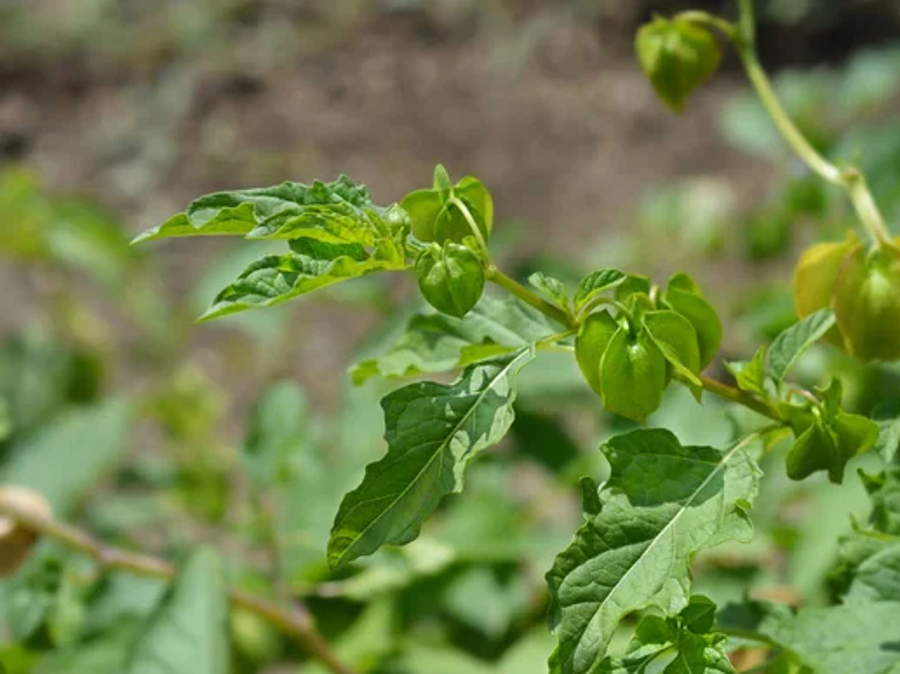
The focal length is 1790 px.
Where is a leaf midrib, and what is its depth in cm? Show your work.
Position in the image: (437, 450)
Opposite edges: (340, 561), (523, 350)
Size in the image = √((523 − 340)² + (561 − 350)²) = 279 px
Physical size ≈ 5.4 cm
Depth = focal length × physical size ÷ size in the image = 1790 × 5.4 ÷ 279 = 34.6 cm
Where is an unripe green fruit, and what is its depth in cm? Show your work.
Position in the image: (879, 303)
Opposite edges: (874, 249), (886, 359)
Size in the image = √((886 − 874)² + (359 − 249)²) = 111 px
Physical size ≈ 2.4 cm
Depth = focal length × physical size ÷ size in the image = 1790 × 2.4 ÷ 111 = 38.7 cm
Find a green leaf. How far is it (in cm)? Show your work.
Position in the image: (288, 215)
Opposite edges: (134, 239), (402, 211)
Size in the image = √((402 − 134)² + (239 − 211)²) = 269 px
Physical size ≈ 5.1 cm
Depth = focal length × physical size ÷ size in the image = 1790 × 5.1 ÷ 269 = 33.9 cm
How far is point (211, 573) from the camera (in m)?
0.503
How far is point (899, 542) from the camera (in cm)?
38.0
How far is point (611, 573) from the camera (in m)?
0.335
